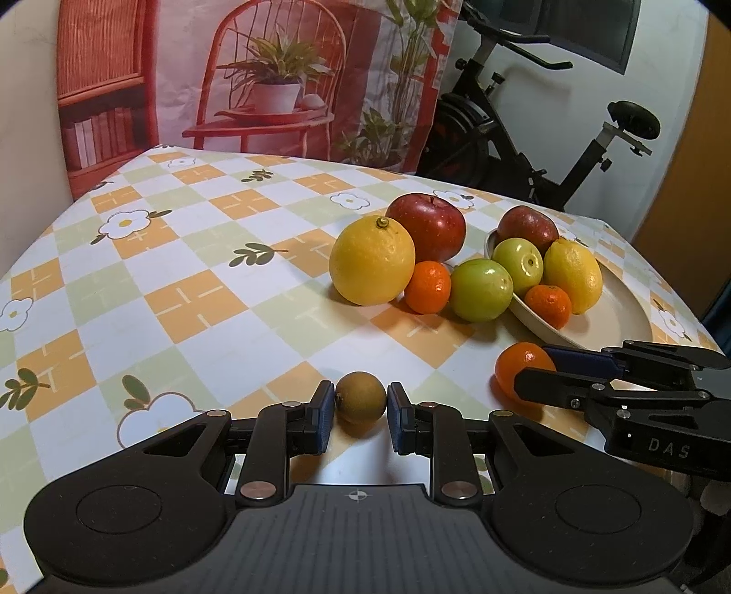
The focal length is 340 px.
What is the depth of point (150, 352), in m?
0.17
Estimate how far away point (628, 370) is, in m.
0.16
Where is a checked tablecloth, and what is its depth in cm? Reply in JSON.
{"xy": [192, 283], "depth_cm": 22.3}
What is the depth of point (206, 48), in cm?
51.3
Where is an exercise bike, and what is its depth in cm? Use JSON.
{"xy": [580, 172], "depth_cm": 95.3}
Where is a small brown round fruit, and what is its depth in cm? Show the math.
Location: (360, 396)
Endpoints: (360, 371), (361, 424)
Span in pixels = √((361 - 360)² + (424 - 371)²) = 53 px
Real span ≈ 2.5 cm
Depth = focal length × real span / span in pixels = 340 × 2.5 / 53 = 16.0 cm
